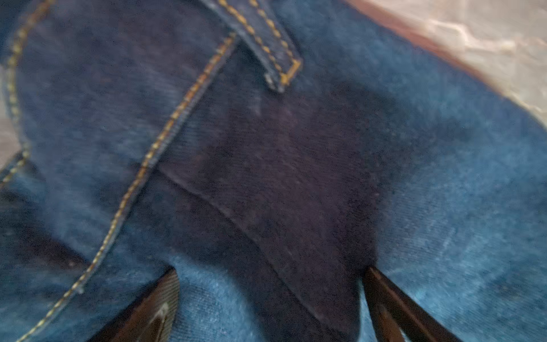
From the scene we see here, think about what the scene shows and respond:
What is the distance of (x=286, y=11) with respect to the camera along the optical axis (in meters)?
0.076

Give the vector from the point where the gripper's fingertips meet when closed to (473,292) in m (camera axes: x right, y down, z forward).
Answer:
(0.103, 0.007, 0.003)

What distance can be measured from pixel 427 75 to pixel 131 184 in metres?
0.138

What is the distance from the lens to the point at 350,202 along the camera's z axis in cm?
9.1

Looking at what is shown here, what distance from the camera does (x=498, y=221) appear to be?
94 millimetres

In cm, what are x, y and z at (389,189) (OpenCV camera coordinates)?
(5.5, 0.9, 9.0)

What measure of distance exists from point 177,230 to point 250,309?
0.155ft

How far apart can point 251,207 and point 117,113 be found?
2.47 inches

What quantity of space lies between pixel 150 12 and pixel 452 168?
0.141m

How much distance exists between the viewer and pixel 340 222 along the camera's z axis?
9.1cm

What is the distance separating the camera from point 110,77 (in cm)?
7.1

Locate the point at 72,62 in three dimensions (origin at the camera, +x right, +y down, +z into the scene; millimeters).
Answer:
(-72, -36, 69)

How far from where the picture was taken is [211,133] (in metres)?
0.081

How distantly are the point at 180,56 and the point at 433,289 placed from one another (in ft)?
0.494

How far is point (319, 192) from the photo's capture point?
0.090 metres

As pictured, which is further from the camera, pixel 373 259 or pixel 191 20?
pixel 373 259

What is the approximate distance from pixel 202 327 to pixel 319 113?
0.355 ft

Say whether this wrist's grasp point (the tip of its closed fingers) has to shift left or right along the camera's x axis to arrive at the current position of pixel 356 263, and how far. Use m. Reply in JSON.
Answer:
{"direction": "right", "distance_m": 0.041}

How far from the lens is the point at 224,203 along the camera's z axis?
0.086 m

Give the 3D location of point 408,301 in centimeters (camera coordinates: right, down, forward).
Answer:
(5.1, 4.6, 7.1)

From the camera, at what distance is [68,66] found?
6.9 cm

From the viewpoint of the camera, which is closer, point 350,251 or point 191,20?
point 191,20

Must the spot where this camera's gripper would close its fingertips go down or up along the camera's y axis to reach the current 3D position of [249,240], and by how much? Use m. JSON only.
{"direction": "up", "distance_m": 0.021}

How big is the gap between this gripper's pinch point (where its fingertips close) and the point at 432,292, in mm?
81
